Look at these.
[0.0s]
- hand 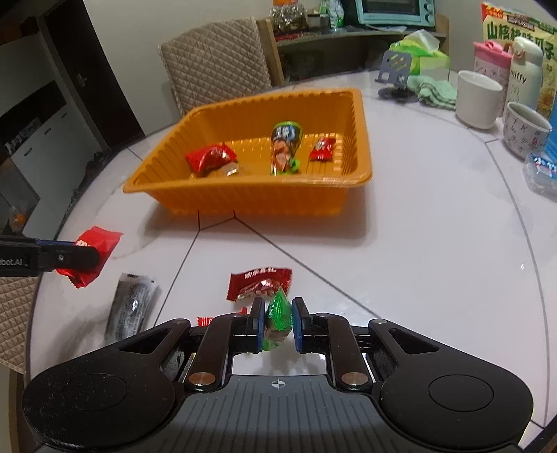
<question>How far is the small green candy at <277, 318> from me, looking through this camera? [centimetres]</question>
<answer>about 12.7 centimetres</answer>
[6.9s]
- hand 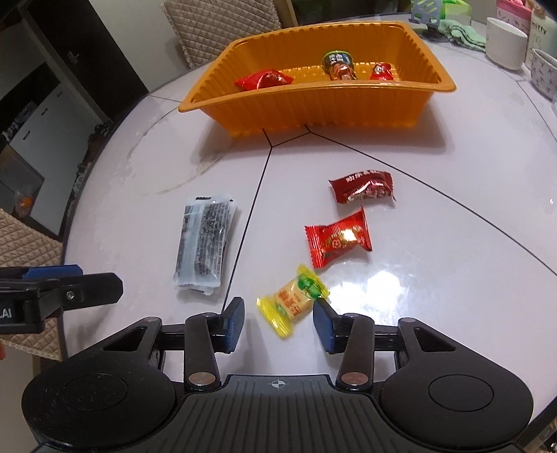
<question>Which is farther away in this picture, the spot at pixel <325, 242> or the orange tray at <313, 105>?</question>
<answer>the orange tray at <313, 105></answer>
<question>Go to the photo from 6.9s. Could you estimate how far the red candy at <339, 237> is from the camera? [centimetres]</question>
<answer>about 18.1 centimetres</answer>
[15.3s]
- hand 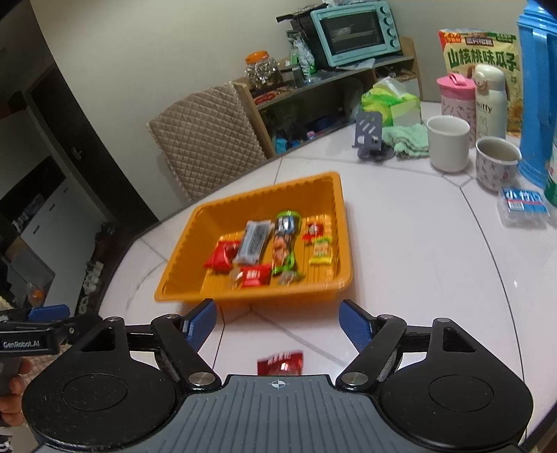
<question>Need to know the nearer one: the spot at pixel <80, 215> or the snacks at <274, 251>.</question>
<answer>the snacks at <274, 251></answer>
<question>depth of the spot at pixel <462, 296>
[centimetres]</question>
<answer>about 25.4 centimetres</answer>
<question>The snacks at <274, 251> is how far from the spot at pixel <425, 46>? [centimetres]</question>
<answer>about 127.6 centimetres</answer>
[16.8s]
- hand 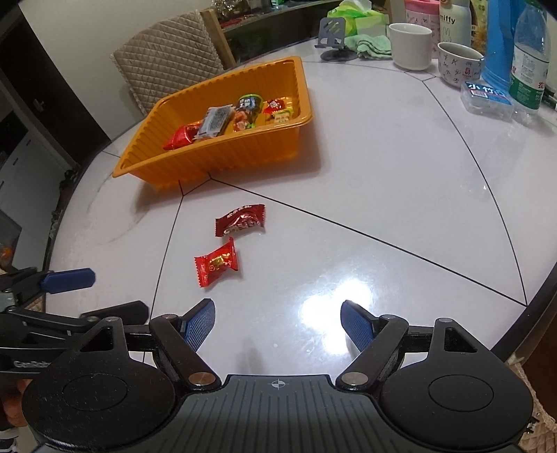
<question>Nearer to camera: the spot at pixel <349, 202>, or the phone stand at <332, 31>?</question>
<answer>the spot at pixel <349, 202></answer>
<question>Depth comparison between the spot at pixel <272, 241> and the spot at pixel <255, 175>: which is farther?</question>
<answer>the spot at pixel <255, 175></answer>
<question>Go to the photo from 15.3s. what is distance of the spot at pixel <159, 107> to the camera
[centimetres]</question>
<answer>about 112.2 centimetres</answer>
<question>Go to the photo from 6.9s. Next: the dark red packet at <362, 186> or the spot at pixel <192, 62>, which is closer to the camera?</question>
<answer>the dark red packet at <362, 186></answer>
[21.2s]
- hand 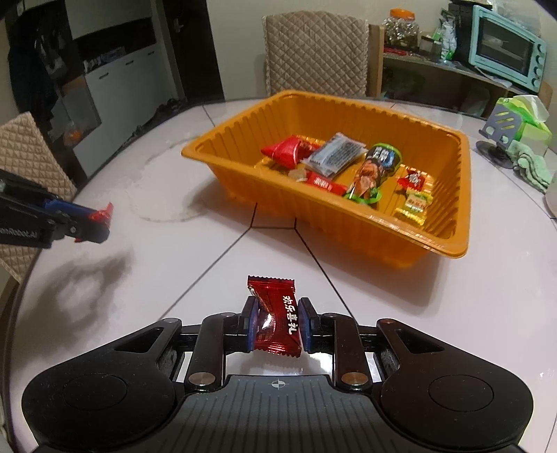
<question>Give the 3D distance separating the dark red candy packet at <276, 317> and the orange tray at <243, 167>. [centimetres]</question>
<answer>about 13.6 centimetres</answer>
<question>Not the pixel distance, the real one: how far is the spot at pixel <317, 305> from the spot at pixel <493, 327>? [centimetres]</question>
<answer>about 16.8 centimetres</answer>
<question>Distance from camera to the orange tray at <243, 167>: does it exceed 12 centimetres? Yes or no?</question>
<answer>yes</answer>
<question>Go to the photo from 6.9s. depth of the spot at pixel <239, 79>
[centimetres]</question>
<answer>about 30.9 centimetres</answer>
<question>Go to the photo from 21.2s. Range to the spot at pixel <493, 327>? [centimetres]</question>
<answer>about 16.4 centimetres</answer>
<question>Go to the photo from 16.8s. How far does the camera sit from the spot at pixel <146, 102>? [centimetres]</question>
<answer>about 96.3 centimetres</answer>
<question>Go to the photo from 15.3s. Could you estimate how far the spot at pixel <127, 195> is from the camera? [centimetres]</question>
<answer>about 273.0 centimetres</answer>
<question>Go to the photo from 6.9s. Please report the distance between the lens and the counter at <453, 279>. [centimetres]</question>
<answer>about 16.0 centimetres</answer>
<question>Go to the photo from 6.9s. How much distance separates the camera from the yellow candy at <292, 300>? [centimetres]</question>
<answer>about 17.3 centimetres</answer>
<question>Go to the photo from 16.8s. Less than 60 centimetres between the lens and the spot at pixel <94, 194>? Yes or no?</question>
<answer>yes</answer>
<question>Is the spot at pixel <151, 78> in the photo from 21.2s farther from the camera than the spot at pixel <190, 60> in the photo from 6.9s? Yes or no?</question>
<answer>yes</answer>
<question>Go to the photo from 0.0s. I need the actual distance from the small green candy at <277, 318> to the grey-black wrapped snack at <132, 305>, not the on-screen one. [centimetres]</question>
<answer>about 17.4 centimetres</answer>
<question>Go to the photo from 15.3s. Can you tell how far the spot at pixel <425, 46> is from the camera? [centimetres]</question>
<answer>about 84.1 centimetres</answer>
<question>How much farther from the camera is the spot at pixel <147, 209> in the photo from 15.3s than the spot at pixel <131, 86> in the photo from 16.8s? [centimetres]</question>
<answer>169.7 centimetres</answer>
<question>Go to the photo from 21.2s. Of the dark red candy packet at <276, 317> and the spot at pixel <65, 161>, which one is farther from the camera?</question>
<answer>the spot at pixel <65, 161></answer>
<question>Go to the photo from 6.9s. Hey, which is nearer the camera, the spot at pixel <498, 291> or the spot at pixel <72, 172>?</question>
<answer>the spot at pixel <498, 291></answer>
